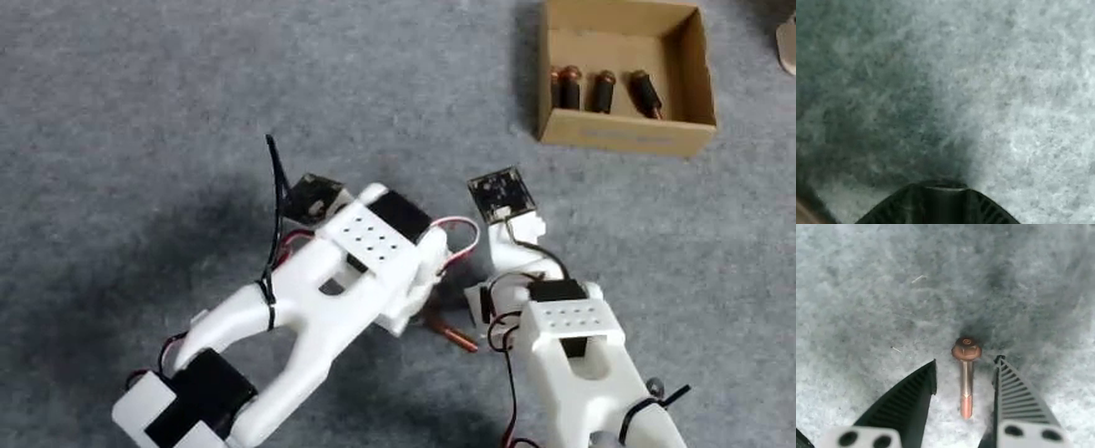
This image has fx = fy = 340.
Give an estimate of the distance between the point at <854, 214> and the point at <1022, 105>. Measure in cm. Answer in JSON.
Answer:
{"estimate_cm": 7.2}
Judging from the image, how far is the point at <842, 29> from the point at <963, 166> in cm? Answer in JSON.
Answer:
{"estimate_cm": 6.3}
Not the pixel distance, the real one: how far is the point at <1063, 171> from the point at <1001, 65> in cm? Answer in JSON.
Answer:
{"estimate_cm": 4.5}
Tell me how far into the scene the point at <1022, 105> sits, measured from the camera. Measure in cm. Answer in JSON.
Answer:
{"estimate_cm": 12.1}
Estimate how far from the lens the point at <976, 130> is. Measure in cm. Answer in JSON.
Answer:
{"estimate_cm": 12.2}
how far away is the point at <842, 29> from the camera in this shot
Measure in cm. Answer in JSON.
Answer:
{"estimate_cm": 11.9}
